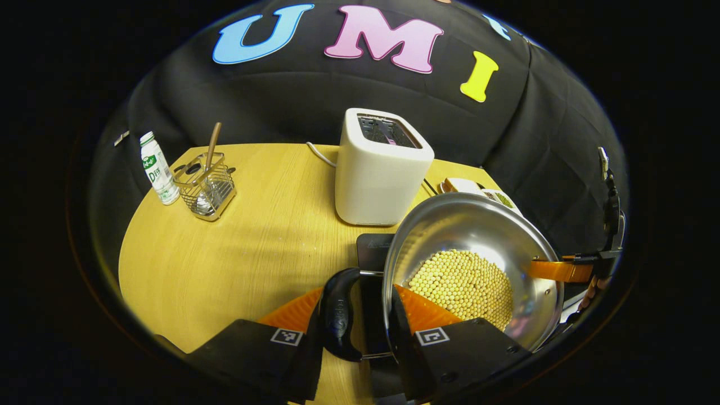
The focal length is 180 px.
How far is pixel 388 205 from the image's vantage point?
28.0 centimetres

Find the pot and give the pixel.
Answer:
[473,264]

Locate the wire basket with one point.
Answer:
[206, 185]

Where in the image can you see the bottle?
(157, 169)

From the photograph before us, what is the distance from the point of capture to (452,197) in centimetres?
19.7

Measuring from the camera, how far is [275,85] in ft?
1.323

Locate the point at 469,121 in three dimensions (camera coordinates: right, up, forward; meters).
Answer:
(0.465, 0.422, 0.609)

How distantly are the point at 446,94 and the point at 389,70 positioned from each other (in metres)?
0.245

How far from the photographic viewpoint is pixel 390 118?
333 millimetres

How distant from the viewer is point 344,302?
0.099m

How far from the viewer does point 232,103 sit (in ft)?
1.287

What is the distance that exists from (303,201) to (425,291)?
0.907 feet

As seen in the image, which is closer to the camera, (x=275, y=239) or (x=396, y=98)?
(x=275, y=239)

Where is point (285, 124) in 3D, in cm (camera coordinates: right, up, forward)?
(-27.2, 32.5, 53.5)

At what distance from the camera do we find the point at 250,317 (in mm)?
161

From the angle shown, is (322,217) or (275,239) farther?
(322,217)

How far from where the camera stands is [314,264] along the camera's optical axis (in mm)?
251

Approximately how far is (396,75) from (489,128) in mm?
537

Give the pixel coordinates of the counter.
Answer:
[236,252]

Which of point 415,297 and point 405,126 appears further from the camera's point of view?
point 405,126

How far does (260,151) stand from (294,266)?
0.406 m

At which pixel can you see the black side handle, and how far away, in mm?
(339,315), 88 mm

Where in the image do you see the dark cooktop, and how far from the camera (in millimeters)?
[374, 251], 222 millimeters
